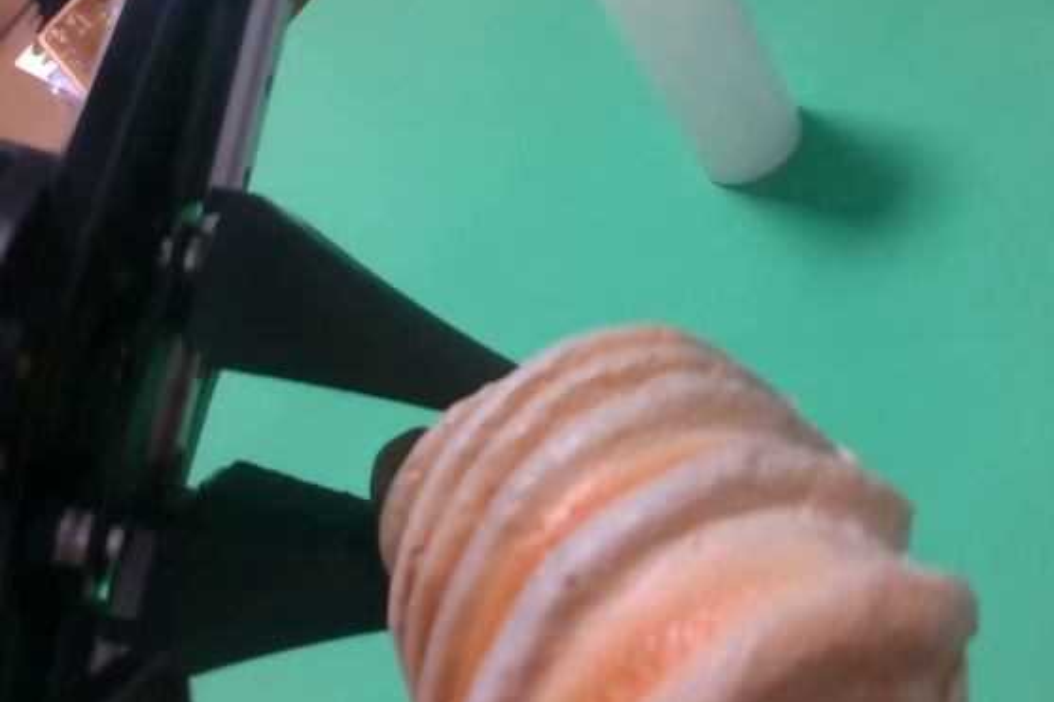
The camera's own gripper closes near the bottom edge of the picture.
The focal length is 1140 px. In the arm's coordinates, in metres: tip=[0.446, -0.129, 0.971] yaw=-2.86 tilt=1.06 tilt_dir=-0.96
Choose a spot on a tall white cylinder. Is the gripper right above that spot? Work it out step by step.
Tall white cylinder: pixel (691, 48)
Spot straight below the gripper: below the image
Gap right in the image ~ -0.069 m
Gap up in the image ~ 0.336 m
Image right, in the arm's axes = (cos(yaw), sin(yaw)) = (cos(-2.86), sin(-2.86)) = (-0.961, -0.278)
Image up, in the arm's axes = (-sin(yaw), cos(yaw)) = (0.278, -0.961)
Move = gap right * image right + gap up * image up = -0.069 * (-0.961, -0.278) + 0.336 * (0.278, -0.961) = (0.160, -0.304) m
New position = tip + move = (0.446, -0.129) + (0.160, -0.304) = (0.606, -0.433) m
Length of the move = sqrt(0.160**2 + (-0.304)**2) = 0.344 m
Lined up (within 0.02 m)? 0.344 >= 0.02, so no
